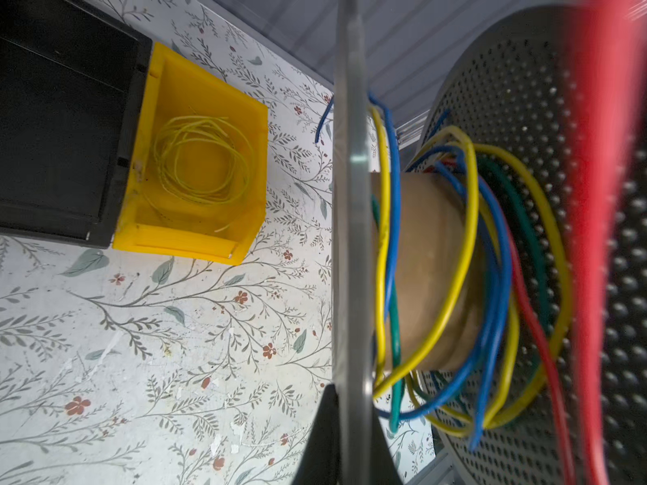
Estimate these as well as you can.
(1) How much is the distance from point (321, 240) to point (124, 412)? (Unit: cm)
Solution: roughly 30.6 centimeters
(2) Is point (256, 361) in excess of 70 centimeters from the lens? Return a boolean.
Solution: false
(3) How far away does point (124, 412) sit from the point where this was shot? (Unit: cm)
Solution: roughly 26.4 centimeters
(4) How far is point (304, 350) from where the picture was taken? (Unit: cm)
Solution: roughly 39.8 centimeters
